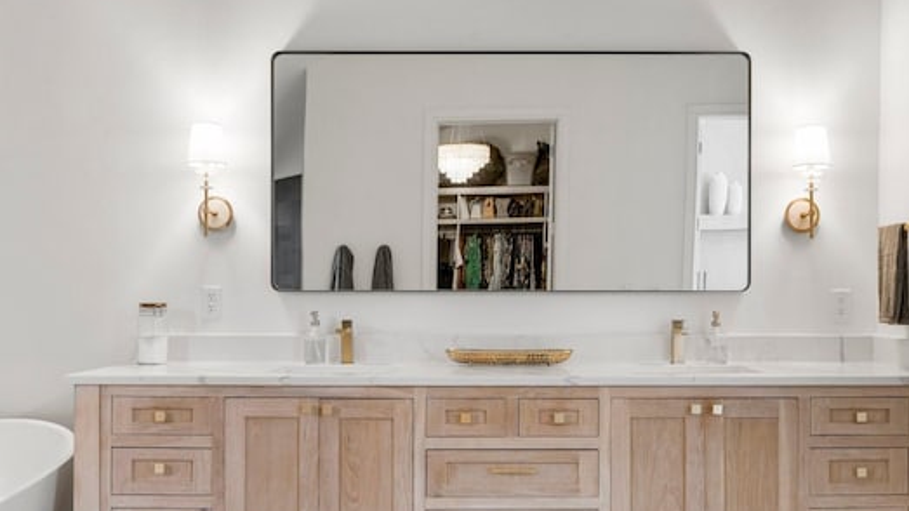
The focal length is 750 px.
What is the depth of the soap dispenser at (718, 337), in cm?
270.7
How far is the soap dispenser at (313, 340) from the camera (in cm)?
269.5
